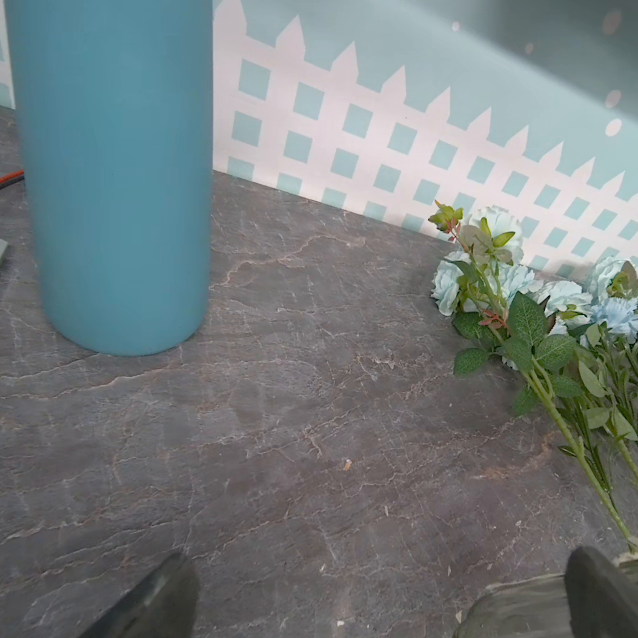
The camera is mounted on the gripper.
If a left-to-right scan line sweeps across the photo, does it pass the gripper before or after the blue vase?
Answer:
after
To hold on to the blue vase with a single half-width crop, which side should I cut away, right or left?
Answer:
right
